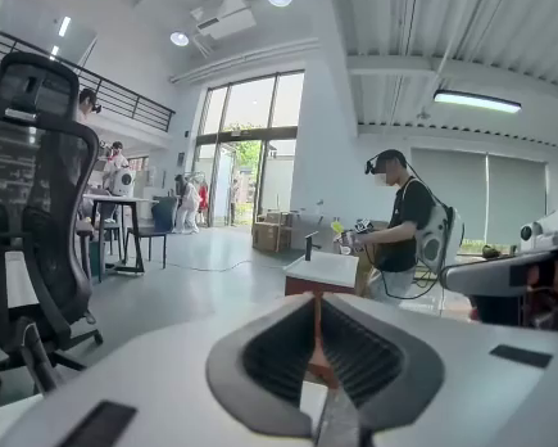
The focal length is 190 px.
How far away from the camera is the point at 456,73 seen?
1168 mm

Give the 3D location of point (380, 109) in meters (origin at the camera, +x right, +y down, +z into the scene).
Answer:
(1.742, -2.004, 2.750)

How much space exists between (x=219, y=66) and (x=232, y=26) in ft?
4.217

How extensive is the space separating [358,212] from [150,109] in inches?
266.54

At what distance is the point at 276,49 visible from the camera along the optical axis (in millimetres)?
3892

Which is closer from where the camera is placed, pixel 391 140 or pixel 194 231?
pixel 391 140

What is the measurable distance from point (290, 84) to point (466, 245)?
18.991ft

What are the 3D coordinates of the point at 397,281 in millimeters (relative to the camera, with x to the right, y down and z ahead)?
(651, 350, 959)

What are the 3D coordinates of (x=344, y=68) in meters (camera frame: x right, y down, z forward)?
(0.659, -1.688, 1.636)

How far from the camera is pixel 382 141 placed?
10.663ft

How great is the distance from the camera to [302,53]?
3.865 m

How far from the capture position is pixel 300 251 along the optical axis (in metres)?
3.763

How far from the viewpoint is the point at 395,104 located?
2453 mm

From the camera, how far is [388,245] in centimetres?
101.0

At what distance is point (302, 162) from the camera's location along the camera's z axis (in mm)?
3932

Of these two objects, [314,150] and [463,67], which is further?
[314,150]

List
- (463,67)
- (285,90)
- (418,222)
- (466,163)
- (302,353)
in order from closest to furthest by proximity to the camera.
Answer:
1. (302,353)
2. (418,222)
3. (463,67)
4. (466,163)
5. (285,90)

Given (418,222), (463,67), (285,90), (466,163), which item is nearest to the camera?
(418,222)

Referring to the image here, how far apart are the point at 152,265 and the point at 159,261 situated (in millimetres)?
167

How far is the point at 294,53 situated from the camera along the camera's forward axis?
12.880 ft

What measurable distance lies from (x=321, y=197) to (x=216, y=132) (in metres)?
3.929

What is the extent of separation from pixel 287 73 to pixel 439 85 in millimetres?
4167

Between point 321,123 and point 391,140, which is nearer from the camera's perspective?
point 391,140
